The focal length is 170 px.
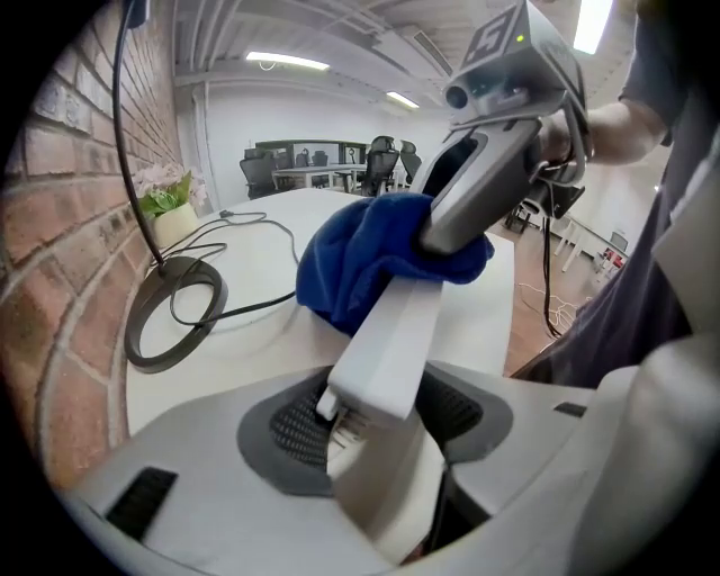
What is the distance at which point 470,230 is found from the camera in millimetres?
81

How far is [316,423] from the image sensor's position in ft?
0.207

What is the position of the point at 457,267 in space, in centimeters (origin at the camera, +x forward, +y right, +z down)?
(10.0, 5.2, -0.9)

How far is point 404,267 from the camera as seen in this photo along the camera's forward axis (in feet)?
0.322

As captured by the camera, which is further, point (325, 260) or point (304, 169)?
point (304, 169)

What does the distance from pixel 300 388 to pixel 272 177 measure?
3254mm

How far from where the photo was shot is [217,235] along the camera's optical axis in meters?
0.280

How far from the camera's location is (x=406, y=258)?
97 millimetres

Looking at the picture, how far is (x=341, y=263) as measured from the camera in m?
0.101

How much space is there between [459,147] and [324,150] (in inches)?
183.05

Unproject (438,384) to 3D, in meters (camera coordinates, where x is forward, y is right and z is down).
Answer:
(0.069, 0.030, 0.048)

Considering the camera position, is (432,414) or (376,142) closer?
(432,414)

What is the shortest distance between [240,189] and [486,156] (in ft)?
12.801

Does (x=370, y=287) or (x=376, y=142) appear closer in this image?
(x=370, y=287)

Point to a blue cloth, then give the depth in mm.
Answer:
(361, 252), 93 mm

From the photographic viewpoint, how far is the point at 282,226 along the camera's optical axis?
30.4 centimetres

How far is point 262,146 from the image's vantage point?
2.487 meters

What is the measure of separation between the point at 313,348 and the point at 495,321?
0.170 m

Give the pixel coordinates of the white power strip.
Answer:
[387, 349]
